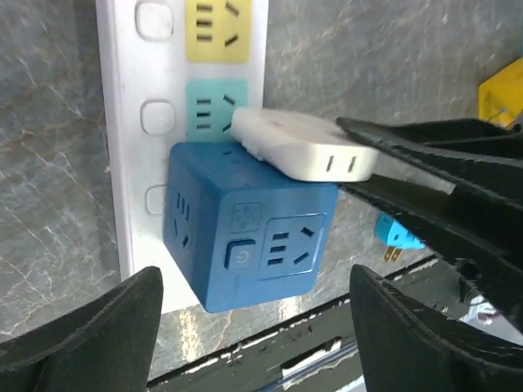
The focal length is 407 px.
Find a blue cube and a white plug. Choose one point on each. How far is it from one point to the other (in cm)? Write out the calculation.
Blue cube: at (249, 233), depth ≈ 16.4 cm
White plug: at (303, 144), depth ≈ 16.5 cm
Gap in the image plane ≈ 4.2 cm
Depth gap = 16.5 − 16.4 = 0.1 cm
Straight-line distance = √(gap in the image plane² + depth gap²) = √(4.2² + 0.1²) = 4.2 cm
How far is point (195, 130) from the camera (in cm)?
20.2
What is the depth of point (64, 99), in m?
0.20
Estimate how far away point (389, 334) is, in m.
0.10
